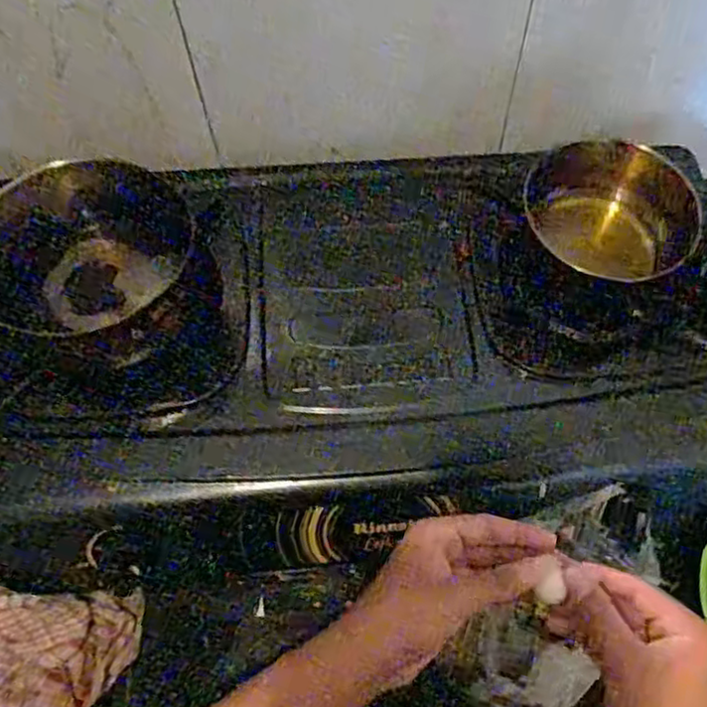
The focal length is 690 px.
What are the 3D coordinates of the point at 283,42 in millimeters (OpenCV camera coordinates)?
(-61, -280, 661)

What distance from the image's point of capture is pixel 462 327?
23.68 inches

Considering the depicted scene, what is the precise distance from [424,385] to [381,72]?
12.95 inches

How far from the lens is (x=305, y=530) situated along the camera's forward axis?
598 mm

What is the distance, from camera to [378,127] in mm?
737

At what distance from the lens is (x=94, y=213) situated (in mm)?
570

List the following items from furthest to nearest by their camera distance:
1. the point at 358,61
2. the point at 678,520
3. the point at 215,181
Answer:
the point at 358,61 > the point at 215,181 > the point at 678,520

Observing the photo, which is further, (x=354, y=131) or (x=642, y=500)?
(x=354, y=131)

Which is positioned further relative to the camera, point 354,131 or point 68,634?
point 354,131

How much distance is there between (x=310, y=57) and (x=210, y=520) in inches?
17.14

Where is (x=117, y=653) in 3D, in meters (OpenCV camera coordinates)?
(-0.199, 0.256, 0.589)

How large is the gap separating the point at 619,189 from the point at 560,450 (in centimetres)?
23.0

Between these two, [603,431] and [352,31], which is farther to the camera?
[352,31]

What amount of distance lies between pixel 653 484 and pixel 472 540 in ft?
0.652

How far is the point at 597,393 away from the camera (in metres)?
0.581

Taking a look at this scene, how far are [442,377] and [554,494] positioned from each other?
135 millimetres

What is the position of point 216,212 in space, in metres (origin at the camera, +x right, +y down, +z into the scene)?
(-0.116, -0.119, 0.621)

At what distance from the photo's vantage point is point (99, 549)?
574 millimetres

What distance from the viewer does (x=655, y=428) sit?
57.5 cm

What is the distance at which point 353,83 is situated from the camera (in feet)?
2.320

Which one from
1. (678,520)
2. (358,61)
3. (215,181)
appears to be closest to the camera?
(678,520)

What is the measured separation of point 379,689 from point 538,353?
0.301 meters

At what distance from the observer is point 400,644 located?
0.444m
